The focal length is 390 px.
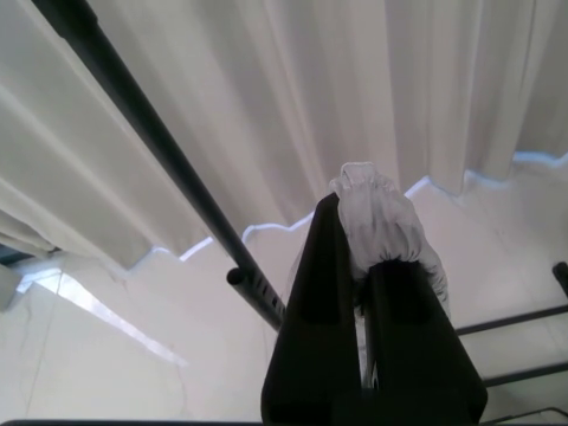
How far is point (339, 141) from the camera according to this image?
1137 millimetres

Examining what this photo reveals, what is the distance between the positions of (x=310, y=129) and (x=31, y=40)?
645 mm

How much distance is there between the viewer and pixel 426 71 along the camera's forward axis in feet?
3.196

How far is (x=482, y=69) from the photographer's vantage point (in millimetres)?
944

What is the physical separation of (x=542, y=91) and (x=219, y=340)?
1240 millimetres

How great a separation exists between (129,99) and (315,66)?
0.717 metres

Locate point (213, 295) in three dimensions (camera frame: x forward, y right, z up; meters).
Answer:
(1.323, -0.234, -0.280)

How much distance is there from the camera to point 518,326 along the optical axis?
1016 mm

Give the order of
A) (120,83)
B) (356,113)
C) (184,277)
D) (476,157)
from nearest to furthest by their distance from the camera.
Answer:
(120,83) < (356,113) < (476,157) < (184,277)

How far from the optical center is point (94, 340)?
1.348m

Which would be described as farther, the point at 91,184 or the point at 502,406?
the point at 91,184

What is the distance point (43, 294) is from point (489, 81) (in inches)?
66.24

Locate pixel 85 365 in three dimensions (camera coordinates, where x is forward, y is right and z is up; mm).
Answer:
(1307, -648, -502)

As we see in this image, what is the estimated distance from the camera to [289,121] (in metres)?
1.054

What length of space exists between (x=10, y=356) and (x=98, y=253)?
0.468 meters

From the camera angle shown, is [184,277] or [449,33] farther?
[184,277]

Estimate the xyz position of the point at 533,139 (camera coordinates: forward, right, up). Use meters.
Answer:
(1.218, 0.841, 0.250)

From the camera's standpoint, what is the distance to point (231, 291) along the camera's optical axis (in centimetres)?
131.6

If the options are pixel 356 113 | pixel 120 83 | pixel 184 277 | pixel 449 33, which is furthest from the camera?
pixel 184 277

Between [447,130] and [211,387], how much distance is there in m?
1.043

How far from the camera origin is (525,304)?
1.046 metres

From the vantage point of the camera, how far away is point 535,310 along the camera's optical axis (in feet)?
3.360

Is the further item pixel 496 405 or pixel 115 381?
pixel 115 381
